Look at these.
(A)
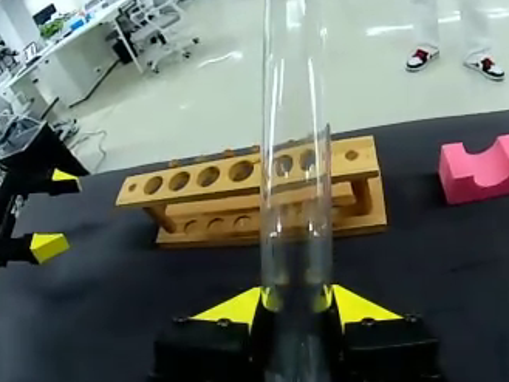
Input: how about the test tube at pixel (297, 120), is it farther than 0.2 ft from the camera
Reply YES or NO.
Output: YES.
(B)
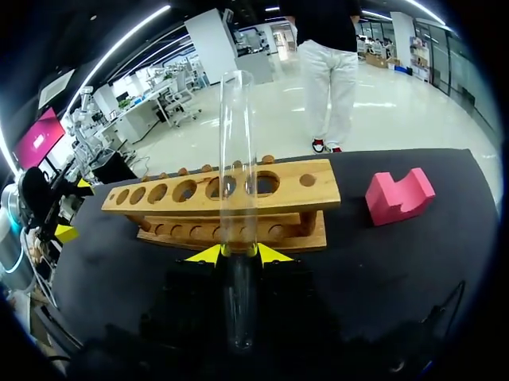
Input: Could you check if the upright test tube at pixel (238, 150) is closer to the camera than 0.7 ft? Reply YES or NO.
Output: YES.
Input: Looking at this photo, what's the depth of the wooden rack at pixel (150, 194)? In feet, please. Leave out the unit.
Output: 0.4
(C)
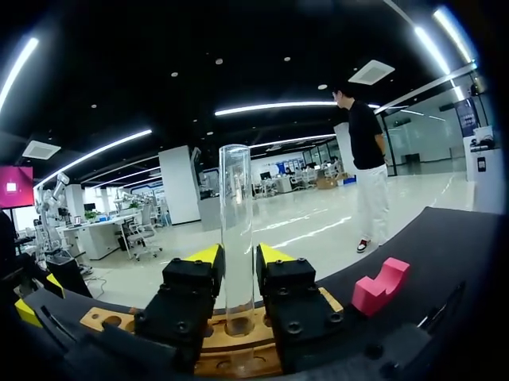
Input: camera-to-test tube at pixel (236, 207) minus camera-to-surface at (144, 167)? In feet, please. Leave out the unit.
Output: -16.8
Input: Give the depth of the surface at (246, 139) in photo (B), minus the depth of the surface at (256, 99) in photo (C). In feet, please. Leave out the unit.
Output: -10.8
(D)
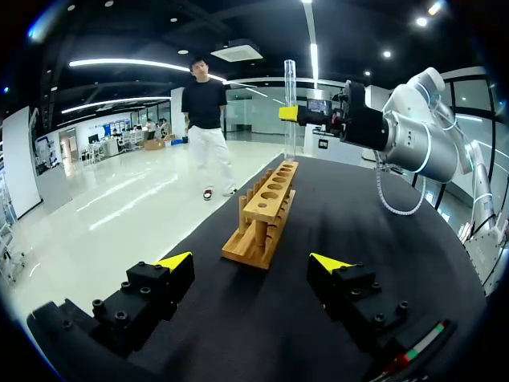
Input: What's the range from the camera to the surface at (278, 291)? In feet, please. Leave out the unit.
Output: 0.6
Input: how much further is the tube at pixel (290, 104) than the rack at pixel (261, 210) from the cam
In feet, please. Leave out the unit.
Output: 0.3
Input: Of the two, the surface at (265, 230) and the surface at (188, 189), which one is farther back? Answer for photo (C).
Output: surface at (188, 189)
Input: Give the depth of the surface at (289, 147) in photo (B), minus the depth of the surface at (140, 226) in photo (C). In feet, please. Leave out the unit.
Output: -3.6
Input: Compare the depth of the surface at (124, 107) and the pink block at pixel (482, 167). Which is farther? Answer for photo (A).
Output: surface at (124, 107)
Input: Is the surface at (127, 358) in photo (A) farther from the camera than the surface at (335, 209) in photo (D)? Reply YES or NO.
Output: NO.
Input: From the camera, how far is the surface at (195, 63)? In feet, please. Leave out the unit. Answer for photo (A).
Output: 8.7
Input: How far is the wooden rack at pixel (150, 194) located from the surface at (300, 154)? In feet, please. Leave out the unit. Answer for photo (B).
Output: 4.6
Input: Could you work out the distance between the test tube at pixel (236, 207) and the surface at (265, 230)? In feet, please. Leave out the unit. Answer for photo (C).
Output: 9.6
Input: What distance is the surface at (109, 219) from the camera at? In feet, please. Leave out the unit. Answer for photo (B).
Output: 0.9
